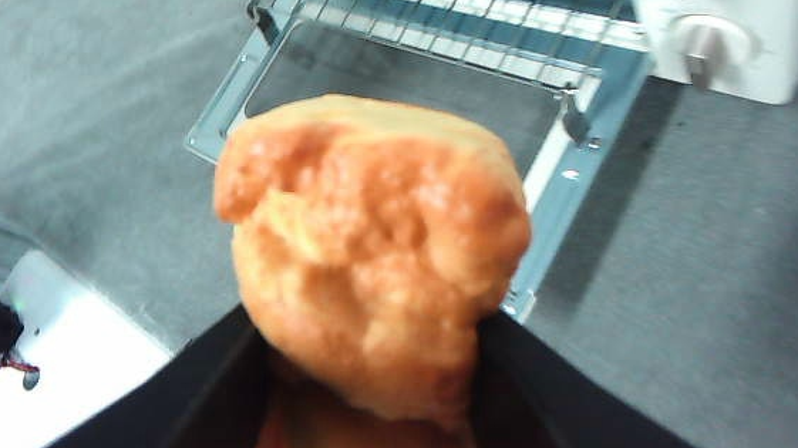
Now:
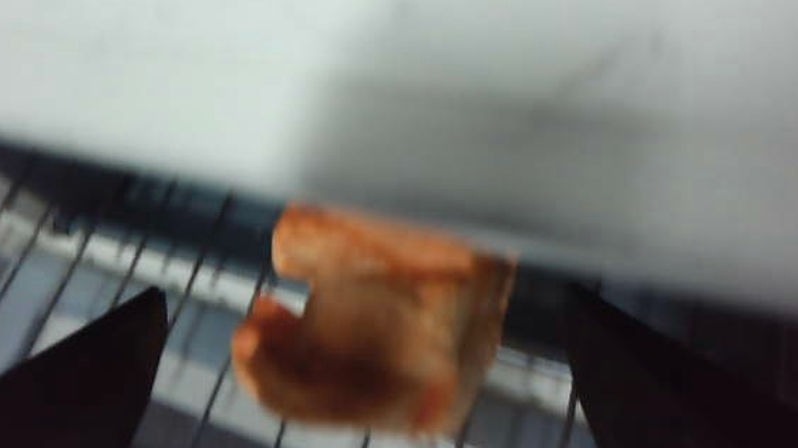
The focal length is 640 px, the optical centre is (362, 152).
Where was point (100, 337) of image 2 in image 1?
on the gripper
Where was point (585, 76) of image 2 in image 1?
out of view
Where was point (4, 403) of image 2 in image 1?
on the gripper
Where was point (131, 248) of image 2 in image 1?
out of view
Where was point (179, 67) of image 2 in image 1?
out of view
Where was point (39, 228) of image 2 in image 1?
out of view
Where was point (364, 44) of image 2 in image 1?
out of view
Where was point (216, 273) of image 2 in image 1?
out of view
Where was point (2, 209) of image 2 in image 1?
out of view
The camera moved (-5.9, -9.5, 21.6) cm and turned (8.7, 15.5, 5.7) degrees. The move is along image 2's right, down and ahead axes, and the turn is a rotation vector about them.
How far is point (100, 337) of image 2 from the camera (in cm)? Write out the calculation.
Same point in image 1: it moves with the camera, so can't triangulate
Estimated depth: about 9.9 cm
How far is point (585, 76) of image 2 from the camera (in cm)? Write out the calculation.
Same point in image 1: out of view, so can't triangulate
Estimated depth: about 5.4 cm
